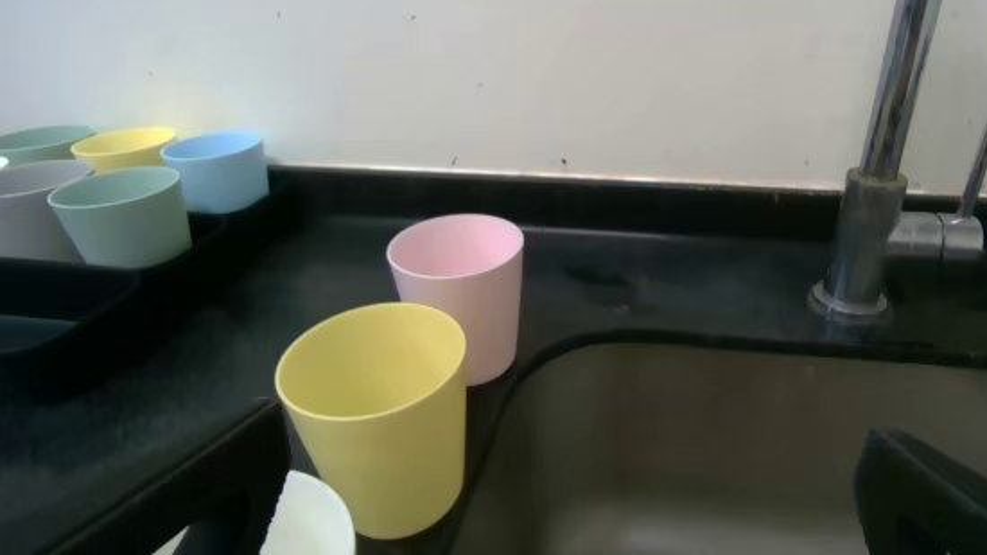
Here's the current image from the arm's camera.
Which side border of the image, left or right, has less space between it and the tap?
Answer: right
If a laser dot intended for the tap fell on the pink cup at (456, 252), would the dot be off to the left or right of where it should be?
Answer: left
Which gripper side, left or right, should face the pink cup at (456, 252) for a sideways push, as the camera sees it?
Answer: left
